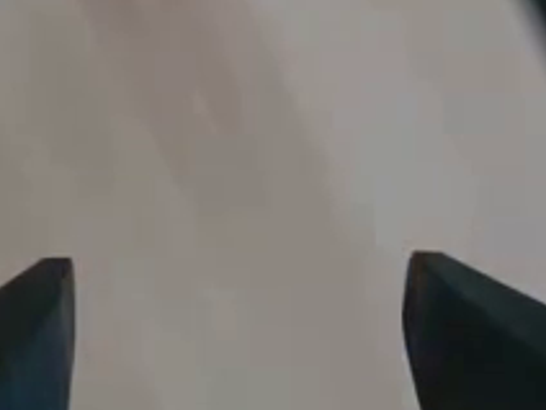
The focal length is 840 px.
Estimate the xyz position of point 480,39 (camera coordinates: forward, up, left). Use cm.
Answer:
(18.7, 3.6, -4.5)

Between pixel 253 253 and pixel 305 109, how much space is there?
0.03m

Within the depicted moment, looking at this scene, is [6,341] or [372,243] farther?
[372,243]

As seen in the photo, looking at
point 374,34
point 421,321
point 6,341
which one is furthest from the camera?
point 374,34

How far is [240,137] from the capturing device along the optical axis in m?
0.18

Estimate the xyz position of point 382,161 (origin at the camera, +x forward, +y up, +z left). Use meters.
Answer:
(0.189, 0.010, -0.023)

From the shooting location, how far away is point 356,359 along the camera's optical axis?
0.651 feet

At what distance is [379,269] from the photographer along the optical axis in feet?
0.64

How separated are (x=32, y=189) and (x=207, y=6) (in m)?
0.05

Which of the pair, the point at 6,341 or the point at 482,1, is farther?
the point at 482,1

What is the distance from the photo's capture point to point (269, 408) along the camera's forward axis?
196mm

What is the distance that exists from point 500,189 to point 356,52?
46 mm

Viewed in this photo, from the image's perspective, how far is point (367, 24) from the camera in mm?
181

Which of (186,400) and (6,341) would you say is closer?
(6,341)

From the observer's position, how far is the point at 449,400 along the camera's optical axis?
96 millimetres

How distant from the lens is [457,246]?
19.7 cm

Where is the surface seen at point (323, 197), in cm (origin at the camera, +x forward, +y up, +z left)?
(18.7, 0.2, -1.0)

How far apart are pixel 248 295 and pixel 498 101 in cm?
7.0

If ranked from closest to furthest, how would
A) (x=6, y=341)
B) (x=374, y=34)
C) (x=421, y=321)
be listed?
(x=6, y=341) → (x=421, y=321) → (x=374, y=34)

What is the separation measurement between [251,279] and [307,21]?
5.8 centimetres

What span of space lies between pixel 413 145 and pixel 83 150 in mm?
72

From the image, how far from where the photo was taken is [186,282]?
0.18m

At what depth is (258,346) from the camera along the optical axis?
192mm
